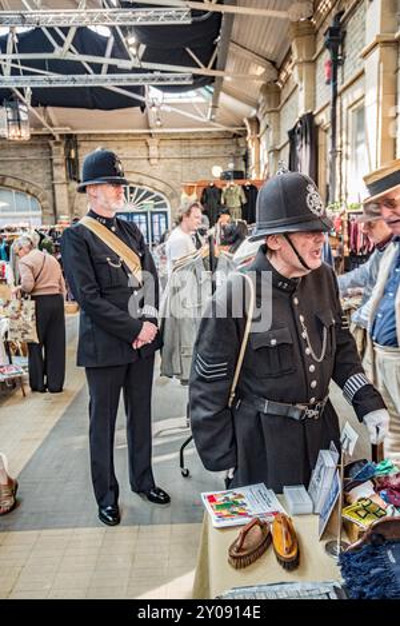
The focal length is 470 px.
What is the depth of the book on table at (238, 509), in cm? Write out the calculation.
Edges: (207, 512), (279, 501)
True size across the line of sight ≈ 21.1 cm
Apparent size = √((279 - 207)² + (512 - 501)²) = 73 px
Distance = focal length · true size / apparent size = 470 · 21.1 / 73 = 135.8 cm
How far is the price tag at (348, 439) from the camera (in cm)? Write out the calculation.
Edges: (351, 426), (344, 454)
True size across the line of sight ≈ 8.1 cm
Apparent size = √((351 - 344)² + (454 - 426)²) = 29 px
Distance = focal length · true size / apparent size = 470 · 8.1 / 29 = 131.3 cm
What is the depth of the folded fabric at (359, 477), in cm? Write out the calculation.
Edges: (344, 481), (376, 465)
True size across the line of sight ≈ 10.8 cm
Apparent size = √((376 - 344)² + (481 - 465)²) = 36 px
Distance = focal length · true size / apparent size = 470 · 10.8 / 36 = 141.0 cm
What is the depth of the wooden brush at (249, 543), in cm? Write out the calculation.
Edges: (267, 522), (231, 566)
True size across the line of sight ≈ 14.2 cm
Apparent size = √((267 - 231)² + (566 - 522)²) = 57 px
Distance = focal length · true size / apparent size = 470 · 14.2 / 57 = 117.1 cm
